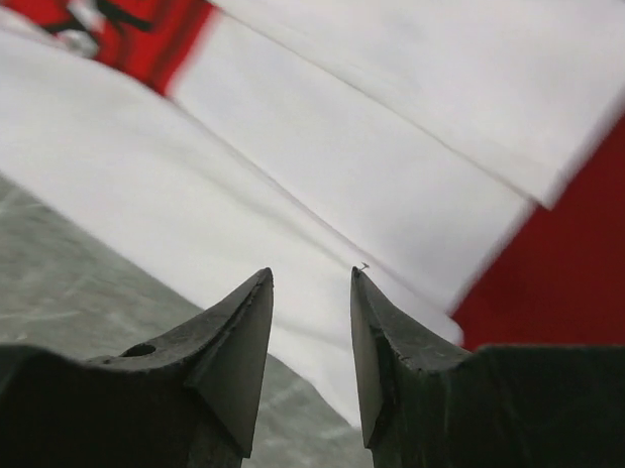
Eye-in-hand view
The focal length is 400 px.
(1) Report the depth value at point (413, 259). Measure in m. Number only.
Solution: 0.233
(2) Report the depth value at point (75, 103). Measure in m. Number only.
Solution: 0.259
(3) Report the depth value at point (36, 247). Measure in m. Number only.
Solution: 0.286
(4) Report the depth value at point (477, 176). Measure in m. Number only.
Solution: 0.223
(5) Report the depth value at point (307, 355). Measure in m. Number only.
Solution: 0.264
(6) Report the depth value at point (329, 424). Measure in m. Number only.
Solution: 0.294
(7) From where this photo was taken, how far away is point (95, 285)? Measure in m. Number only.
Solution: 0.288
